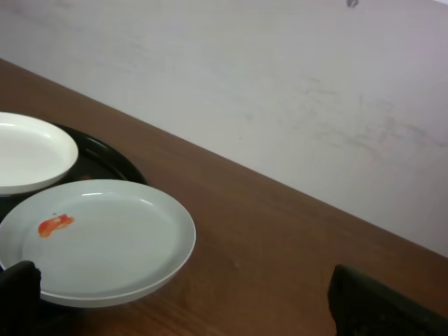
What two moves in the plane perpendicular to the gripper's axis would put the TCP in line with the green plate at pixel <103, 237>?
In the gripper frame, pointing the fingers straight at the green plate at pixel <103, 237> calls for a shift of 8.9 cm left and 13.8 cm down.
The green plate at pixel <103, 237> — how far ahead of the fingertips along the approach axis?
The green plate at pixel <103, 237> is 19.9 cm ahead.
